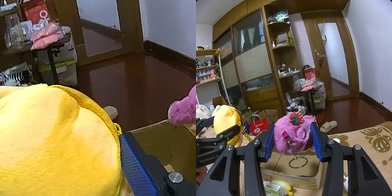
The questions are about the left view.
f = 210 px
[request] How far from the camera would you say pixel x=34, y=138 is?
(a) 1.7 inches (b) 7.9 inches (c) 16.7 inches (d) 3.7 inches
[reply] (d) 3.7 inches
[request] Please tell me whether the box at x=182, y=150 or pixel x=133, y=104 is farther from the camera.
(a) the box at x=182, y=150 (b) pixel x=133, y=104
[reply] (b) pixel x=133, y=104
[request] Farther one, the round yellow plush at x=50, y=156 or pixel x=96, y=47?
(a) pixel x=96, y=47 (b) the round yellow plush at x=50, y=156
[reply] (a) pixel x=96, y=47
[request] Could you work out the distance between the box at x=182, y=150 and the round yellow plush at x=50, y=156?
(a) 6.5 inches (b) 3.9 inches (c) 10.9 inches
[reply] (c) 10.9 inches
